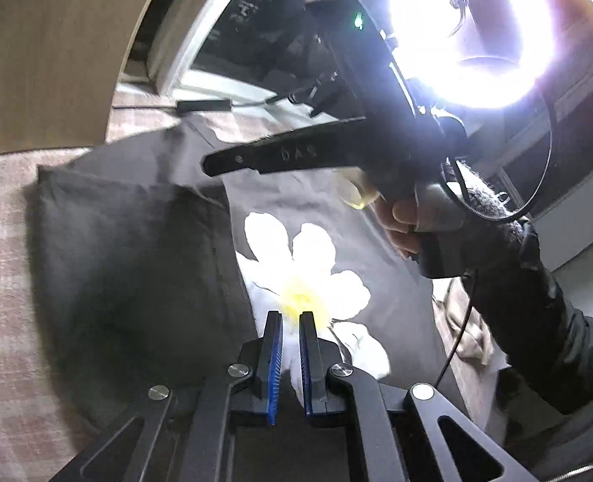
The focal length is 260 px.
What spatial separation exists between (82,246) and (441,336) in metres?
0.50

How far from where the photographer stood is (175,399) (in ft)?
0.20

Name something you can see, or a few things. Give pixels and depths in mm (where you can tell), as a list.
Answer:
- white flower [310, 268]: 269 mm
- bright ring light [487, 35]
- grey t-shirt [136, 250]: 165 mm
- dark sleeve [550, 323]

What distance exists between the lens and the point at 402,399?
0.06 meters

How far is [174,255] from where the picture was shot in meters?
0.18

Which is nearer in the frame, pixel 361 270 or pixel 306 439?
pixel 306 439

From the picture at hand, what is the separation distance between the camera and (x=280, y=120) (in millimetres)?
401

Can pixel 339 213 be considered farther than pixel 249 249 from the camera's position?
Yes

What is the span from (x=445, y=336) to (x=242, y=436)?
15.68 inches

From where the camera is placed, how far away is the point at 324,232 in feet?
1.03

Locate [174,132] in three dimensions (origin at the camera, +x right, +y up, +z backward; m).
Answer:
(-0.133, 0.120, -0.246)

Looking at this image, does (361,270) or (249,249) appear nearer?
(249,249)

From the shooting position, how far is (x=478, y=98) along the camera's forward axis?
1.001 feet

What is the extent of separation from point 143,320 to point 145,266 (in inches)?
1.59

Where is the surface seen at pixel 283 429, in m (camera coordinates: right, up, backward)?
(-0.010, -0.143, -0.160)

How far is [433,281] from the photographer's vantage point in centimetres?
45.1

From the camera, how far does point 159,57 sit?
200 mm

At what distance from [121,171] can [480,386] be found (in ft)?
2.33
